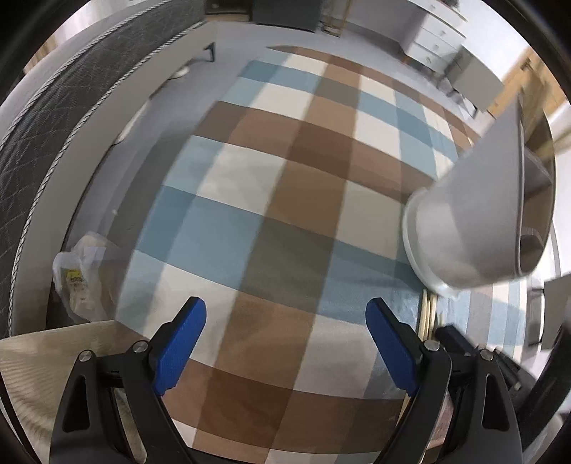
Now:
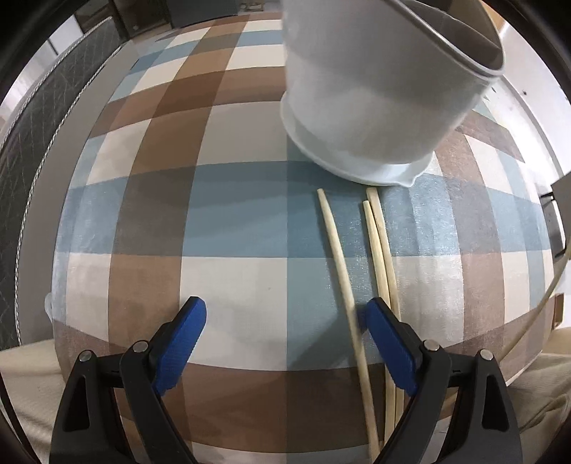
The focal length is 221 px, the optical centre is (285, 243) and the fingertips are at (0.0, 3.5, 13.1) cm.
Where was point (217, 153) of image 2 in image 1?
[351, 233]
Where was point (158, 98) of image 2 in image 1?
[289, 135]
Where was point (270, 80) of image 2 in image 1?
[393, 175]
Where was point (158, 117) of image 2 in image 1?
[292, 161]
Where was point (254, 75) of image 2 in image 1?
[380, 162]
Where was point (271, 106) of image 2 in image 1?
[392, 204]
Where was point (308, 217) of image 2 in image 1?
[400, 305]
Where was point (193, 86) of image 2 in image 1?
[324, 141]
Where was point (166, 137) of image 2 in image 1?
[304, 191]
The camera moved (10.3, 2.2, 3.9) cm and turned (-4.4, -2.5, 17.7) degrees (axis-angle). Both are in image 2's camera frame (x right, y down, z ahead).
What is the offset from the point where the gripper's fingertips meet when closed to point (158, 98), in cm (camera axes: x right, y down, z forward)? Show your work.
In image 1: (289, 135)
Lens distortion: too large to triangulate
Estimated depth ≈ 15.6 cm
Right of the camera ≈ -12.5 cm
Down from the camera ≈ -14.4 cm
Offset = (right, down, depth) - fingertips = (-12.5, -14.4, 15.6) - (0.0, 3.5, 13.1) = (-12.5, -17.9, 2.5) cm
Between the fingers? no
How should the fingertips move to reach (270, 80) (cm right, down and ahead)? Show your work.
In image 1: (393, 175)
Lens distortion: too large to triangulate
Estimated depth ≈ 15.7 cm
Right of the camera ≈ -1.3 cm
Down from the camera ≈ -14.5 cm
Offset = (right, down, depth) - fingertips = (-1.3, -14.5, 15.7) - (0.0, 3.5, 13.1) = (-1.3, -18.0, 2.6) cm
Between the fingers? no
